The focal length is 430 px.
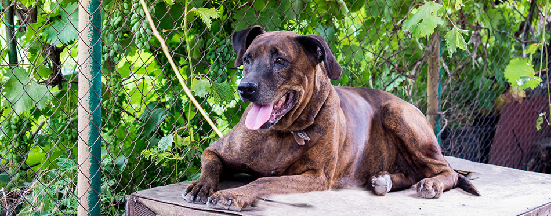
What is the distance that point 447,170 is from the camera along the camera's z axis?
9.00ft

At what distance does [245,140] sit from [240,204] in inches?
19.4

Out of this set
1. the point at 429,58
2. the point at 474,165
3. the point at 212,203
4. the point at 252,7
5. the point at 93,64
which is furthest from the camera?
the point at 429,58

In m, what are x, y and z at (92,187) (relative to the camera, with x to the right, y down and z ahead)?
(-1.00, 0.44, 2.36)

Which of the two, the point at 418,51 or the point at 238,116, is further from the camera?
the point at 418,51

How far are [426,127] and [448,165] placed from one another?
29 centimetres

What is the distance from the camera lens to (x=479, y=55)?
468 centimetres

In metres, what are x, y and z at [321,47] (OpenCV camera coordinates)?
(0.24, -0.31, 2.21)

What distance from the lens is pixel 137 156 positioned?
2762mm

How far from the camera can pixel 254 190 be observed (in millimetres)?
2076

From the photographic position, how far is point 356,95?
9.51 feet

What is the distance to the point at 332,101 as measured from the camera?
245 centimetres

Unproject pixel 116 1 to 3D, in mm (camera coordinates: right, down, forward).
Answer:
(-913, -614, 2488)

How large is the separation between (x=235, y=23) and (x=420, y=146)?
144 centimetres

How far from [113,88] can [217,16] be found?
1.12 metres

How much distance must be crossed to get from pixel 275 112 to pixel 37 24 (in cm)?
163

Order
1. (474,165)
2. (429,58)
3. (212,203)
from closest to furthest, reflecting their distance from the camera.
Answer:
(212,203), (474,165), (429,58)

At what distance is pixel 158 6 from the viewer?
2.70 meters

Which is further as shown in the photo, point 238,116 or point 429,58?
point 429,58

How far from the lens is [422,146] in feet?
8.91

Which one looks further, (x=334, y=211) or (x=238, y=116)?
(x=238, y=116)

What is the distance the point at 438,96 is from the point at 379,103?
5.19ft

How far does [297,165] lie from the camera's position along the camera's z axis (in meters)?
2.34
